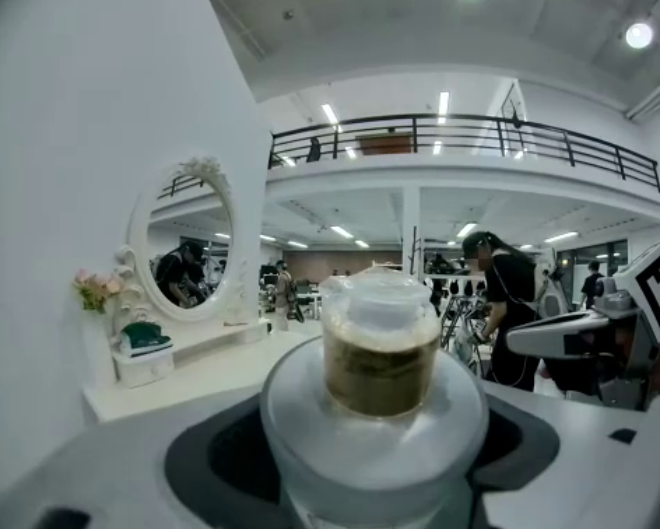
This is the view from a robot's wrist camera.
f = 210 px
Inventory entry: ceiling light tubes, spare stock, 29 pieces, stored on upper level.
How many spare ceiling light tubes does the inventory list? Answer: 29 pieces
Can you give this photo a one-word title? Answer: Workshop
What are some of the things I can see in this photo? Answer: There is a clear container of brownish contents, an ornate white oval mirror, pink flowers, a balcony with a railing, several people and some equipment.
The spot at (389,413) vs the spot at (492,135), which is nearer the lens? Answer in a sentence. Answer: Of the two, the spot at (389,413) and the spot at (492,135), the one nearest the camera is the spot at (389,413).
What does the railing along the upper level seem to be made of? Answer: It seems to be made of dark-painted metal.
